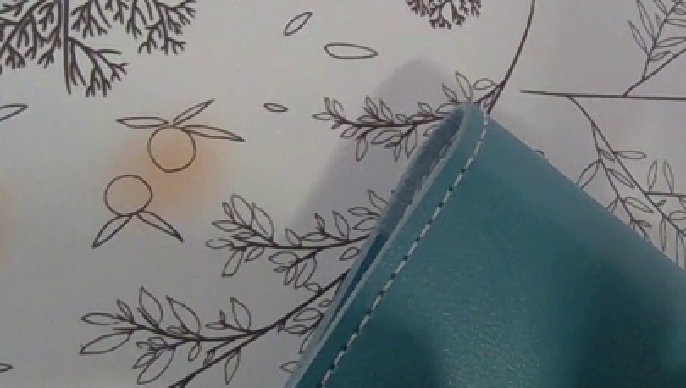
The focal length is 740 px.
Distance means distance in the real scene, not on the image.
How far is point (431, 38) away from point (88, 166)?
0.194 feet

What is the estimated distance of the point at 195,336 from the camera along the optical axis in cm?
10.7

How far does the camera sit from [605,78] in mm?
138

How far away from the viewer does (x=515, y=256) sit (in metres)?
0.11

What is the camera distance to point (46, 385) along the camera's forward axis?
0.10m

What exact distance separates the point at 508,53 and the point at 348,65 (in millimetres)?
32

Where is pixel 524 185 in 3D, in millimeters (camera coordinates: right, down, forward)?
(28, -1, 109)

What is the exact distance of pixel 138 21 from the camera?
0.357 feet

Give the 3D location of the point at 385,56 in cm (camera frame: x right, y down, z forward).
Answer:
(0.7, -2.3, 12.2)

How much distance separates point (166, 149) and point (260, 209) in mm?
16

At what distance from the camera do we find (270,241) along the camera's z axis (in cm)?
11.2

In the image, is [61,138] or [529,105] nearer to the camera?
[61,138]

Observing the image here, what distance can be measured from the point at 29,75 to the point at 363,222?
0.172 ft

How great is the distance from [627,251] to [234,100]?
66mm

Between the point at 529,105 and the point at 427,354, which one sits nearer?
the point at 427,354

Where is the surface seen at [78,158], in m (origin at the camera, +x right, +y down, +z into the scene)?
(-0.036, -0.005, 0.104)

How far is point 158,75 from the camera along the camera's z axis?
0.11 m

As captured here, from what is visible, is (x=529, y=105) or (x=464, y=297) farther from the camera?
(x=529, y=105)

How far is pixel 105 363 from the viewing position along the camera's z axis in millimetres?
102

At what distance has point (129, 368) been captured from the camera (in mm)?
103
